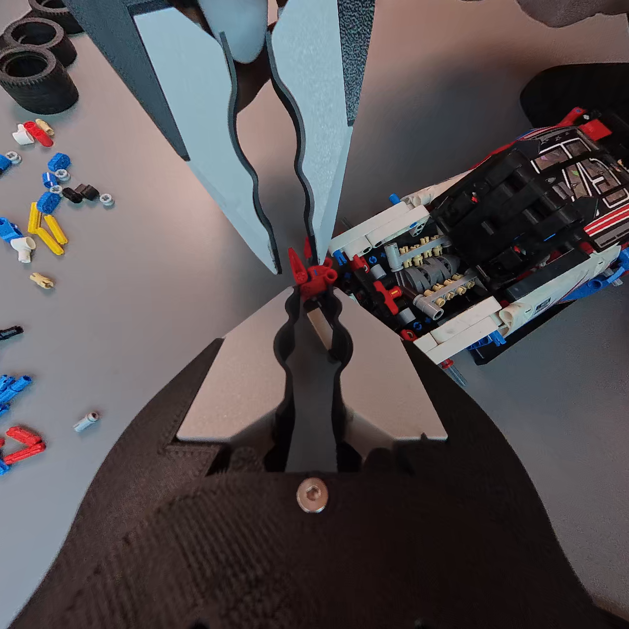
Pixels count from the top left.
Input: I'm trying to tell which is farther from the camera, the surface at 315,27 or the surface at 345,281.
Output: The surface at 345,281.
Input: I'm trying to tell which is farther from the camera, the surface at 99,118 or the lego car at 476,272.
Output: The surface at 99,118.
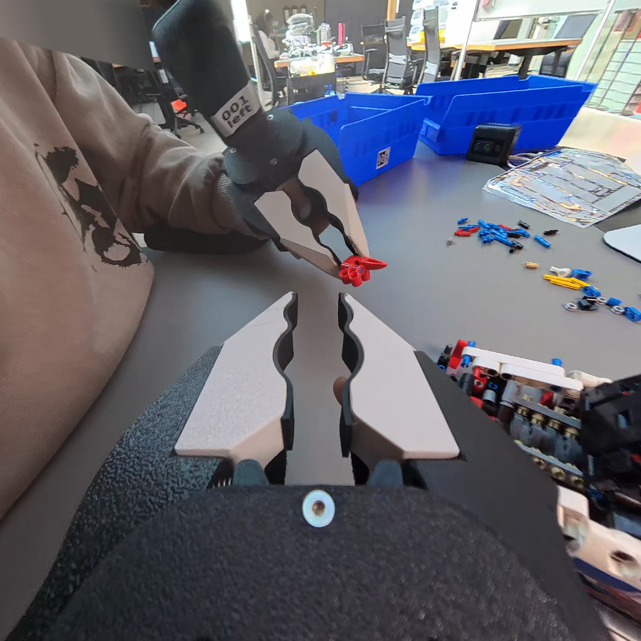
Input: I'm trying to tell which is farther from the camera, the surface at 317,519 or the instruction sheet at 569,187.
Output: The instruction sheet at 569,187.
Input: I'm trying to tell which is farther from the camera, the surface at 532,84 or the surface at 238,319.
Output: The surface at 532,84.
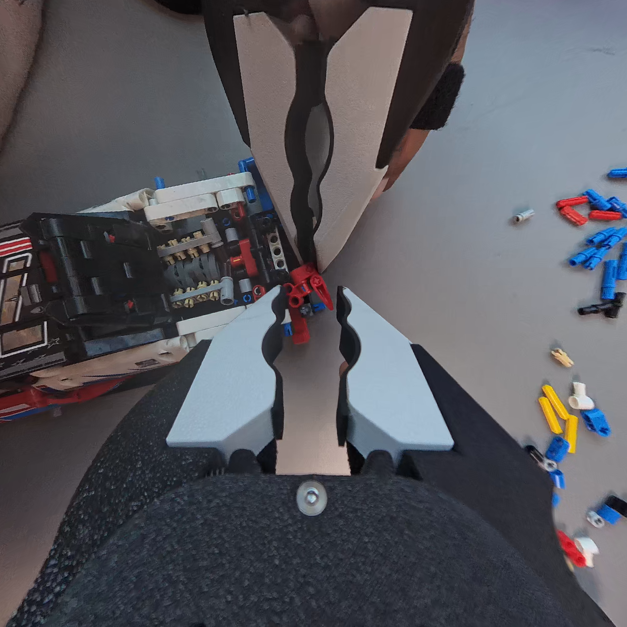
Input: I'm trying to tell which is farther from the camera, the surface at 531,226 or the surface at 25,436.
Output: The surface at 25,436.
Input: I'm trying to tell which is farther from the camera, the surface at 388,472 or the red beam at 300,327.
Output: The red beam at 300,327.
